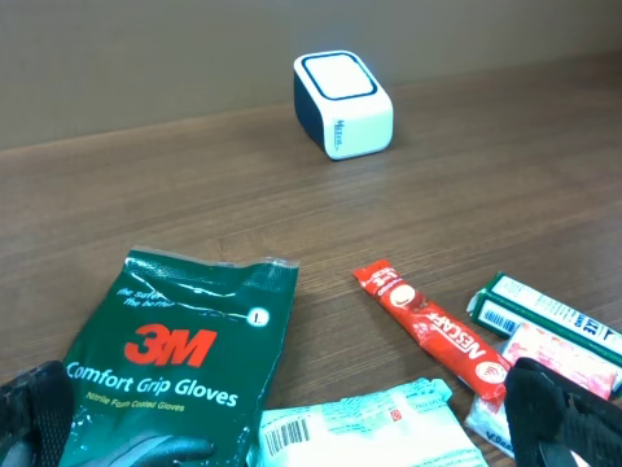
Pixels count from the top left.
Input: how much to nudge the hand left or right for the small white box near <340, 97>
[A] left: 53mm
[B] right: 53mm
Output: B
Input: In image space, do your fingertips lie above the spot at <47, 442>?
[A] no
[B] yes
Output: B
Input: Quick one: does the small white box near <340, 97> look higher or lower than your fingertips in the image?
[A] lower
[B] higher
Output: B
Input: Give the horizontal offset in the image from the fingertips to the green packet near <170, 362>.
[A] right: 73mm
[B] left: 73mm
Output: B
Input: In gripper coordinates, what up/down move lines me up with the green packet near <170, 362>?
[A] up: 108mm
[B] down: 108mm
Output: B
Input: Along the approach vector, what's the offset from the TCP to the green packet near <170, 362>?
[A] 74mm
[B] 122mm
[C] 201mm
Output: B
